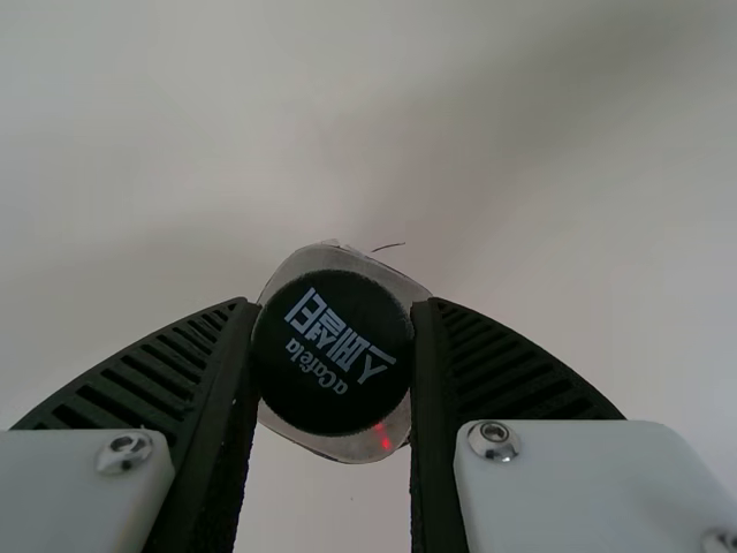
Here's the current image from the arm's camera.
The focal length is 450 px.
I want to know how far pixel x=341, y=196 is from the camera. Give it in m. I'd say 0.304 m.
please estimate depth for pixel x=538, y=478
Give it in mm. 62 mm, roughly.
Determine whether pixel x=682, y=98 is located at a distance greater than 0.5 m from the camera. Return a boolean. false
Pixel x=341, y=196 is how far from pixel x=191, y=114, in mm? Looks like 124 mm.
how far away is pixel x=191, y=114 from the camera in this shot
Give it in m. It's about 0.317 m away.
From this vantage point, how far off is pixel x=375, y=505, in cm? Somewhere near 26.2 cm.
